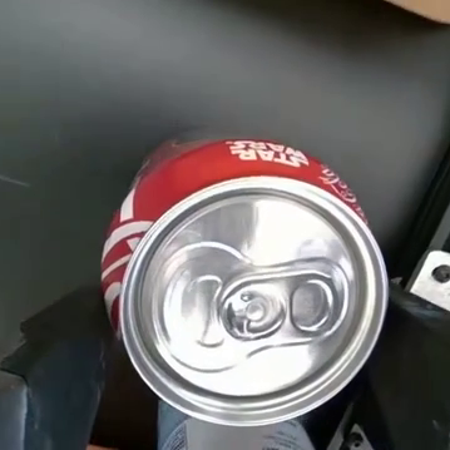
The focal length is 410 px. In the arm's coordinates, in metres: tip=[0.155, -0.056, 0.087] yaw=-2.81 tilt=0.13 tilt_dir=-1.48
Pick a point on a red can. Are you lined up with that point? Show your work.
Red can: at (250, 270)
Where the gripper would land: (225, 294)
Error right in the picture ≈ 0.001 m
Error up in the picture ≈ 0.016 m
Picture right, in the arm's axes = (cos(yaw), sin(yaw)) = (cos(-2.81), sin(-2.81)) = (-0.946, -0.326)
Picture up, in the arm's axes = (-sin(yaw), cos(yaw)) = (0.326, -0.946)
Move = error right · picture right + error up · picture up = 0.001 · (-0.946, -0.326) + 0.016 · (0.326, -0.946) = (0.004, -0.015) m
Goal = tip + move = (0.155, -0.056) + (0.004, -0.015) = (0.159, -0.071) m
Length of the move = √(0.004² + (-0.015)²) = 0.016 m
Lined up (within 0.02 m)? 0.016 < 0.02, so yes
